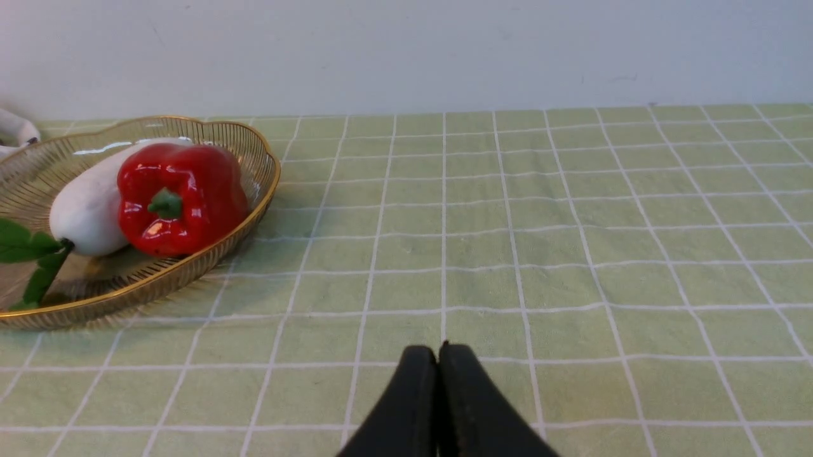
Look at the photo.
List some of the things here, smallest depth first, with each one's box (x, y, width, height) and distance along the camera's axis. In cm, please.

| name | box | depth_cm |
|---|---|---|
| green leaf | [0, 218, 64, 45] | 34.6 |
| red bell pepper | [118, 143, 131, 114] | 35.5 |
| green leaf | [22, 245, 50, 62] | 35.8 |
| white eggplant | [50, 138, 143, 118] | 36.9 |

